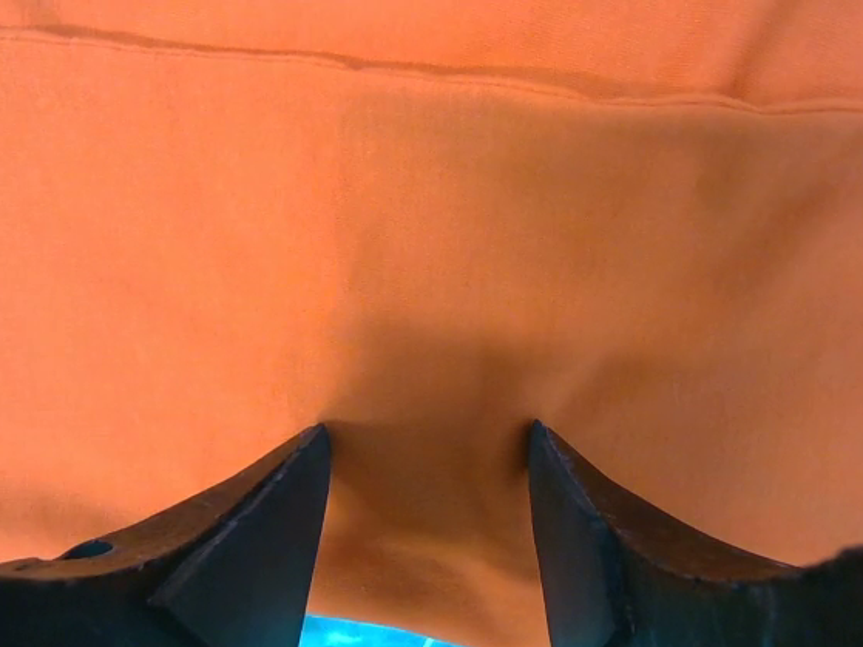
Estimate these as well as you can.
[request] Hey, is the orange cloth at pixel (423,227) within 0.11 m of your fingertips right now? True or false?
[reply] True.
